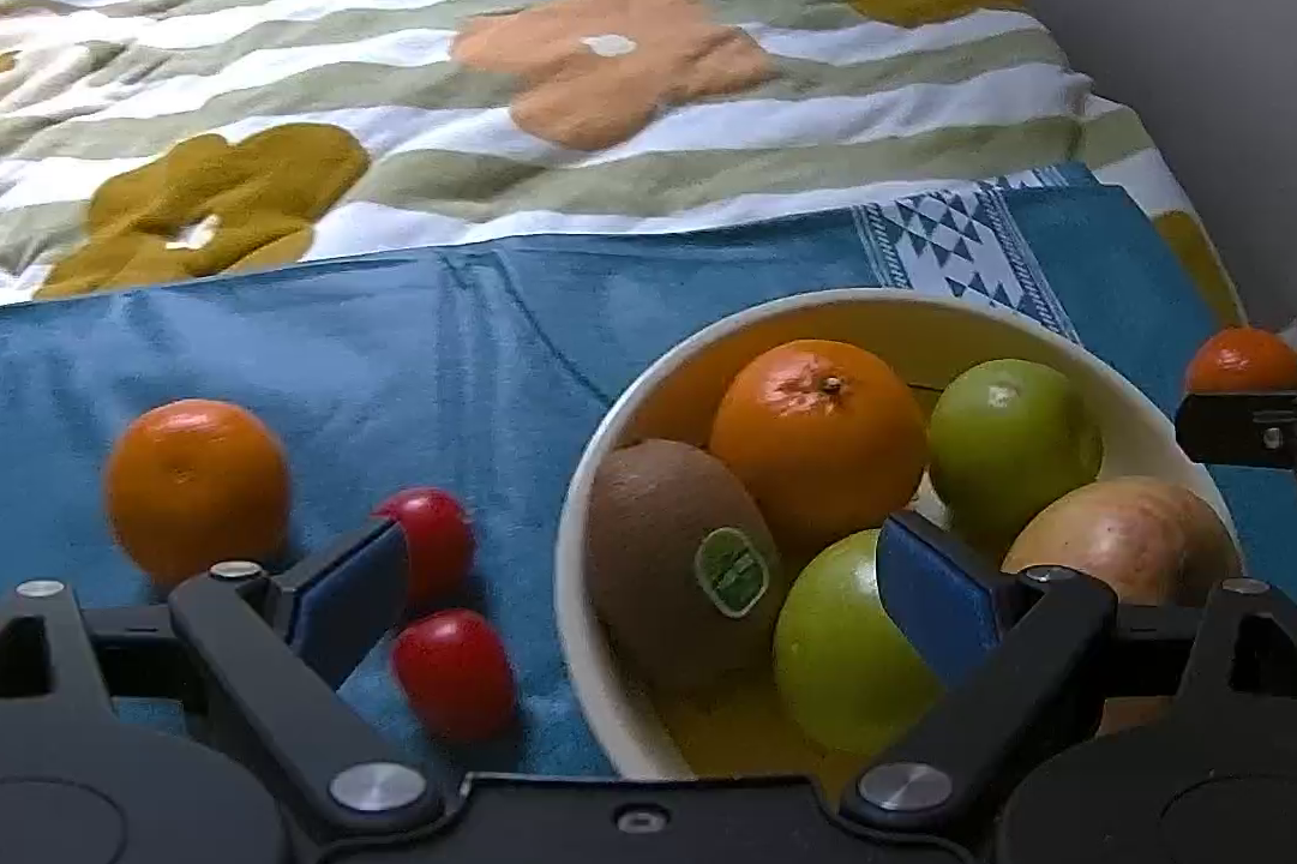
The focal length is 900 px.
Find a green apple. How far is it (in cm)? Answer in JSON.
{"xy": [1014, 435], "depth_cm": 23.2}
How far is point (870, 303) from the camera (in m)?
0.286
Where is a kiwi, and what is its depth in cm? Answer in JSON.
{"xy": [680, 558], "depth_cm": 20.7}
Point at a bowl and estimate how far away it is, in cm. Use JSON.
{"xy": [928, 336], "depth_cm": 28.7}
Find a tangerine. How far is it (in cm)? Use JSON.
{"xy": [193, 478], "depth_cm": 22.2}
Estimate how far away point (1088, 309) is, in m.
0.329
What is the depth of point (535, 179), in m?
0.701
